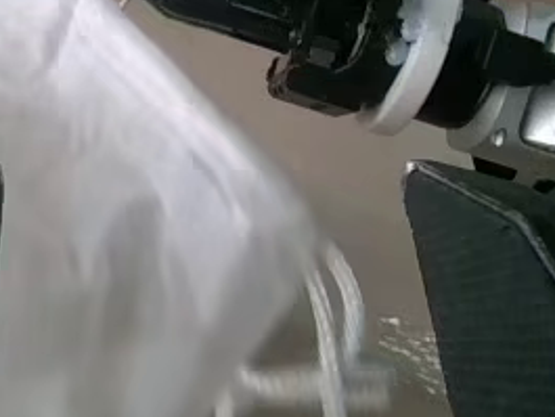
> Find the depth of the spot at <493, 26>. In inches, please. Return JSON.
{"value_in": 10.8}
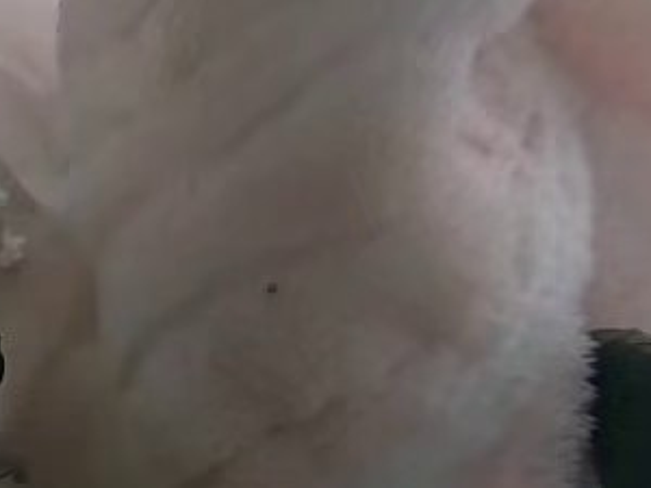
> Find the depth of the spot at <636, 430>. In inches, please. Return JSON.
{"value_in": 3.4}
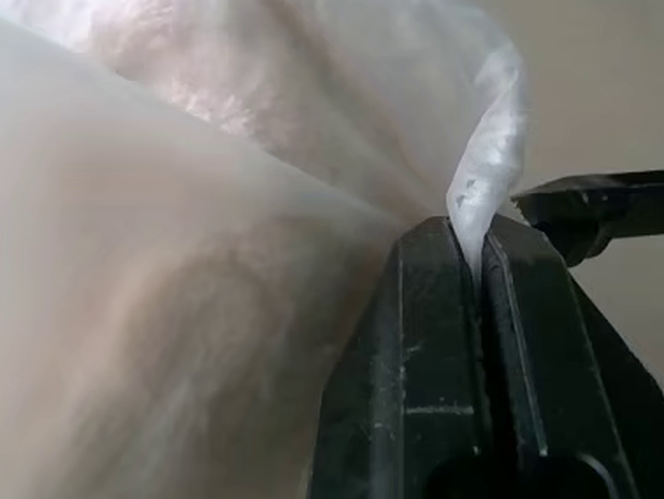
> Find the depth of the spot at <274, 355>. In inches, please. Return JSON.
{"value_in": 3.1}
